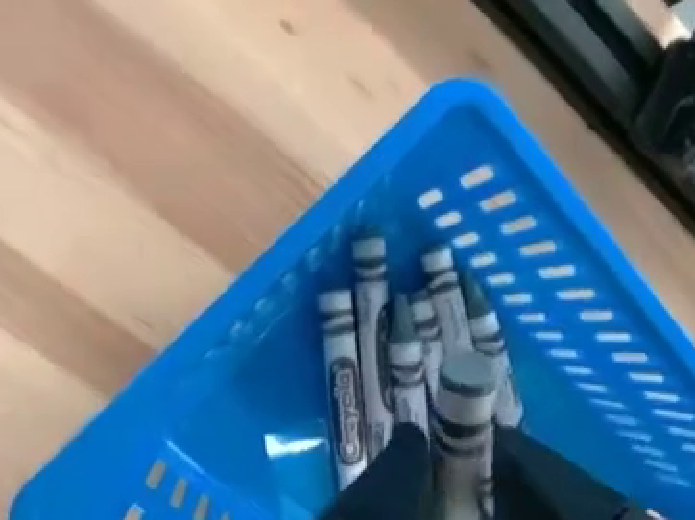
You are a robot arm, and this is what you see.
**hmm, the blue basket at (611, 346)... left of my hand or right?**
right

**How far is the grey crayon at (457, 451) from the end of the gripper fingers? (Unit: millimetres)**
The gap is 15 mm.

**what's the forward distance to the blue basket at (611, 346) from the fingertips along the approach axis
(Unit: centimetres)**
4.6 cm.

